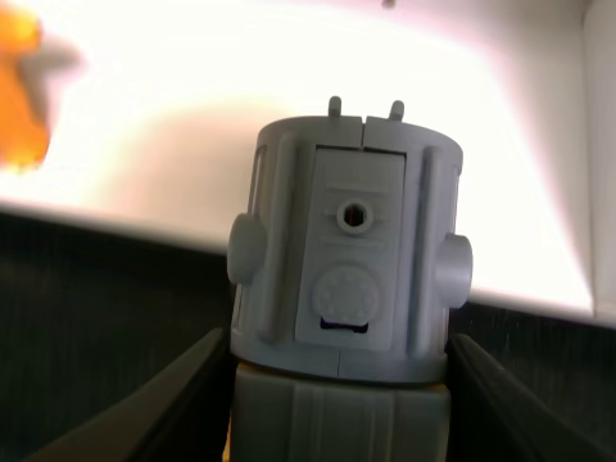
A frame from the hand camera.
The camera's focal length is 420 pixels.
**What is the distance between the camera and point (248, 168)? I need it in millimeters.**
201 mm

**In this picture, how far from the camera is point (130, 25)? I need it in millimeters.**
240 mm

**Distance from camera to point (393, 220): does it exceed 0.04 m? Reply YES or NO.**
YES

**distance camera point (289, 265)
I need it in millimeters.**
82 mm

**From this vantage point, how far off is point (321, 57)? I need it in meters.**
0.228 m

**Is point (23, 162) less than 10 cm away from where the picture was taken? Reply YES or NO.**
NO

